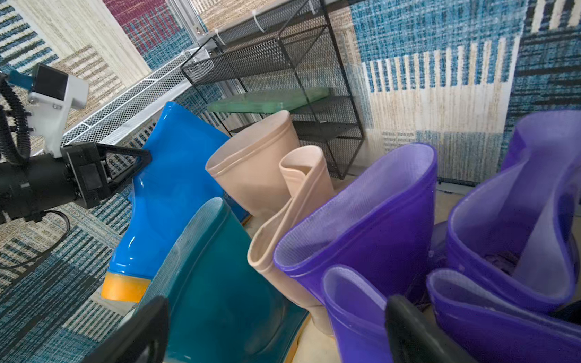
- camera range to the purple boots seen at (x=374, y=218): 20.3 centimetres
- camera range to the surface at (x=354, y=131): 56.4 centimetres
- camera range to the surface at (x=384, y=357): 16.3 centimetres
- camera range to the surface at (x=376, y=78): 46.1 centimetres
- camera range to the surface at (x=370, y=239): 21.4 centimetres
